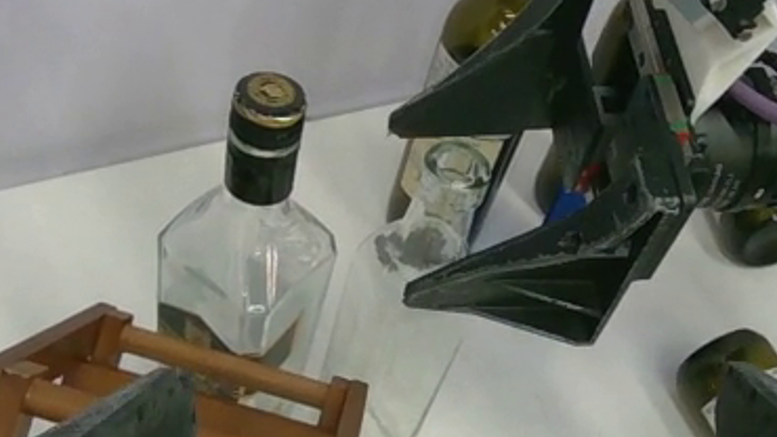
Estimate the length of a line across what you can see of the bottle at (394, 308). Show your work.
True size ≈ 5.9 cm
Edge pixels: (343, 295), (457, 324)
Apparent size = √((457 - 343)² + (324 - 295)²) = 118 px
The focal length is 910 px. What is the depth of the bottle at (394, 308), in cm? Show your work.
Distance = focal length · true size / apparent size = 910 · 5.9 / 118 = 45.5 cm
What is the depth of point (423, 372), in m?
0.477
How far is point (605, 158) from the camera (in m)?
0.387
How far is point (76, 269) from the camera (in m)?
0.606
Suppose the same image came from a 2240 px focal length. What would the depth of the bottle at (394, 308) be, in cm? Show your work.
Distance = focal length · true size / apparent size = 2240 · 5.9 / 118 = 112.0 cm
